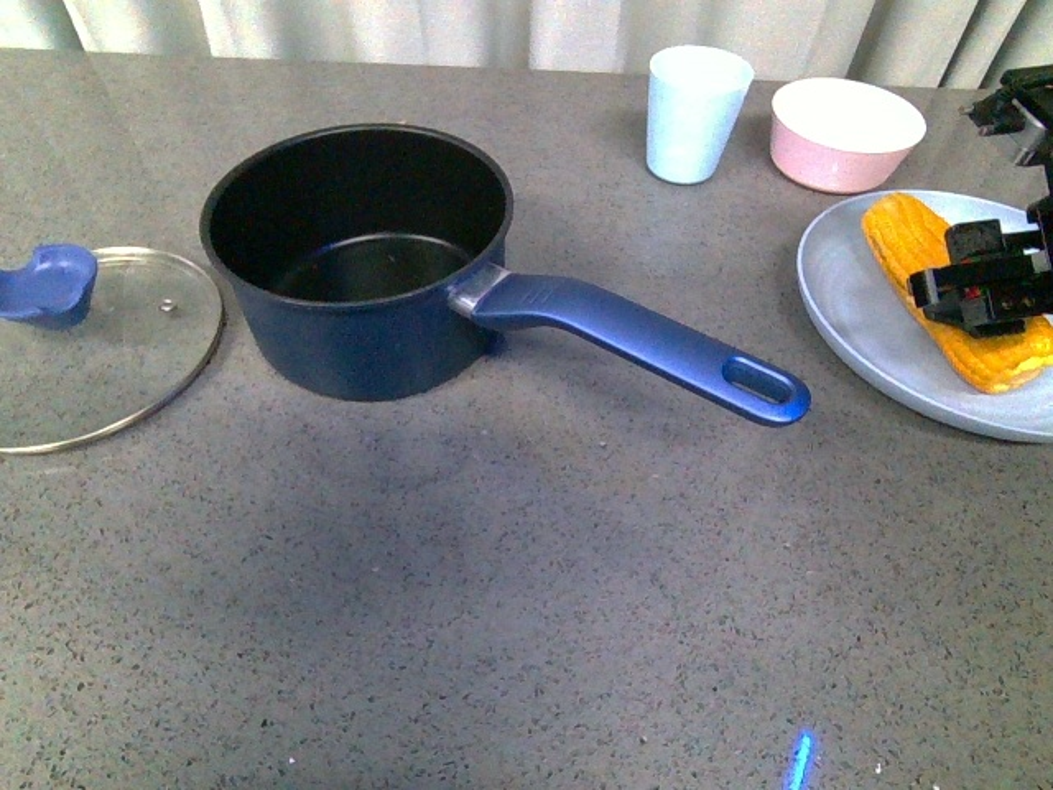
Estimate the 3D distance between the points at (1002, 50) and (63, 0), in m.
0.954
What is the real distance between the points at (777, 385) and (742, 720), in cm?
14.6
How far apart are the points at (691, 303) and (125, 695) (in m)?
0.386
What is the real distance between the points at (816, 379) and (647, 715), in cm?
23.5
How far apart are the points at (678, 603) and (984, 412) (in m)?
0.217
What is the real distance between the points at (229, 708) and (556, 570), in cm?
15.7
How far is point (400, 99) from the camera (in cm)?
62.0
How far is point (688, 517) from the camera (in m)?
0.340
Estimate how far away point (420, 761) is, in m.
0.266
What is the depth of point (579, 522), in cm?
33.4
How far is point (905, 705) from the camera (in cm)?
28.4
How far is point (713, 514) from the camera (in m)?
0.342
